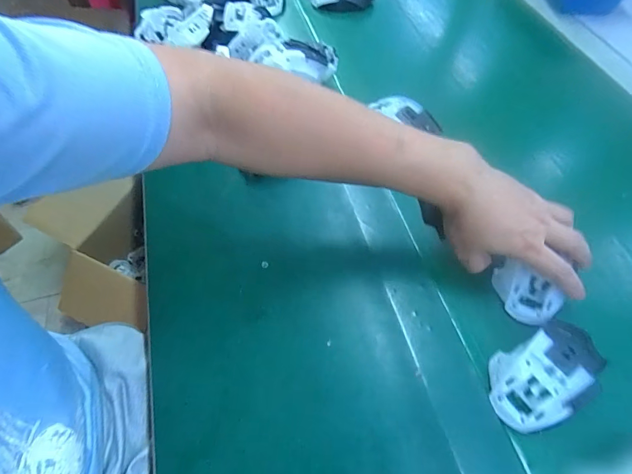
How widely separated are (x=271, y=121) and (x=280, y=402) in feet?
0.817

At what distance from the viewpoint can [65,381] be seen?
13.11 inches

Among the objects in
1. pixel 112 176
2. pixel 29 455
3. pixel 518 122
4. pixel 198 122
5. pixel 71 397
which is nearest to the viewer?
pixel 112 176

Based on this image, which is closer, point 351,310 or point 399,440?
point 399,440

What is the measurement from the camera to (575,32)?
646 millimetres

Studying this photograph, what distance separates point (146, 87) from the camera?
0.230 metres

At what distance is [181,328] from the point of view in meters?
0.369

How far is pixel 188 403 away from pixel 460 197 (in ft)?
1.023

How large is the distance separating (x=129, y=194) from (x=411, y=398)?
1017 millimetres

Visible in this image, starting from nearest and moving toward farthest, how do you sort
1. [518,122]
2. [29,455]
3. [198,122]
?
[198,122] < [29,455] < [518,122]

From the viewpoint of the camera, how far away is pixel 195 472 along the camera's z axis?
315 millimetres

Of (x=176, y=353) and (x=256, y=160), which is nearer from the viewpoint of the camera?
(x=256, y=160)

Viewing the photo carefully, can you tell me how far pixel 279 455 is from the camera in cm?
31.7

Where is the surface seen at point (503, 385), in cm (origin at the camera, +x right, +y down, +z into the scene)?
(16.8, 13.3, 32.5)

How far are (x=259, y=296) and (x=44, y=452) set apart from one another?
220mm

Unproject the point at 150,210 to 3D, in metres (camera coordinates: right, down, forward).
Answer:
(-0.193, -0.031, 0.424)

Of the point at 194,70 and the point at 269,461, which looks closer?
the point at 194,70

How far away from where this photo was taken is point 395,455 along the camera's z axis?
310 millimetres

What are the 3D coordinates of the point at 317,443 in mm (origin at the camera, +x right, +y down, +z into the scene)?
(1, 182, 320)

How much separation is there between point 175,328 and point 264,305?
0.091m

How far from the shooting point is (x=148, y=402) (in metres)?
0.408

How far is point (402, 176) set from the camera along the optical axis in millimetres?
309

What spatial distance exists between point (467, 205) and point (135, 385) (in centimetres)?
39.9
